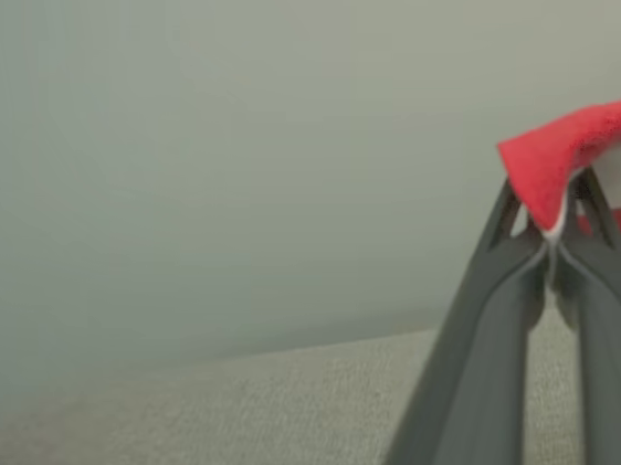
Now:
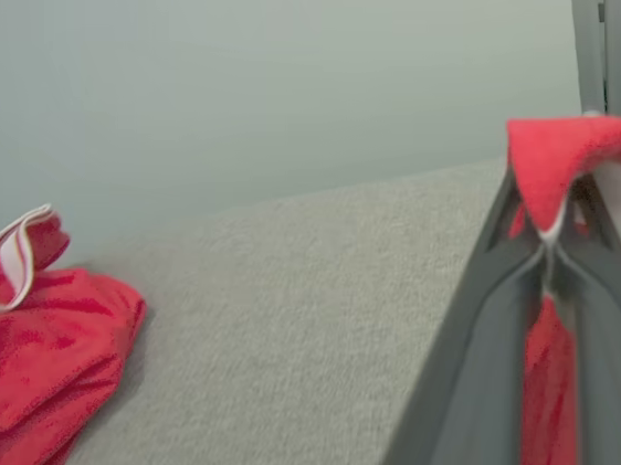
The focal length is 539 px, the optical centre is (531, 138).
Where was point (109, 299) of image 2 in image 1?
out of view
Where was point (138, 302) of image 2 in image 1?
out of view
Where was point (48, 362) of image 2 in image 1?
out of view
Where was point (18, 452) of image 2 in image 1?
out of view
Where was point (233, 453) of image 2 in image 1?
out of view
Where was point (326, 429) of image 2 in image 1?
out of view
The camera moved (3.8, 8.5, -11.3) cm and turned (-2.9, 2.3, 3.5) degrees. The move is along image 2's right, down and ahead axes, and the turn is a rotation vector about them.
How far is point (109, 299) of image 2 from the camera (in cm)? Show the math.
In image 1: out of view, so can't triangulate
Estimated depth: about 27.7 cm
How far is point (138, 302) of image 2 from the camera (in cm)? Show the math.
In image 1: out of view, so can't triangulate
Estimated depth: about 28.8 cm
